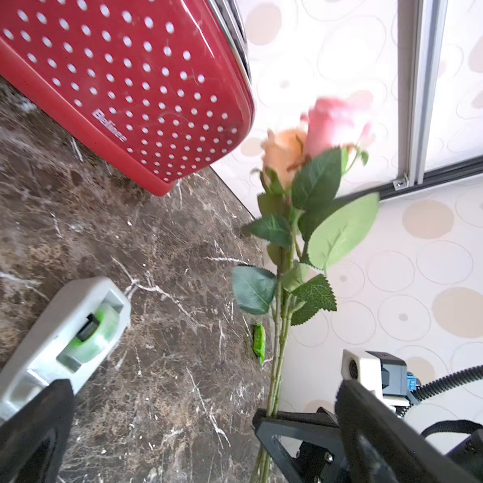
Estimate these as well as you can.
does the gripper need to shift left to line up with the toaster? yes
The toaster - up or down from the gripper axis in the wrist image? Move the hand up.
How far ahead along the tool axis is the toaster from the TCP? That'd be 22.7 centimetres.
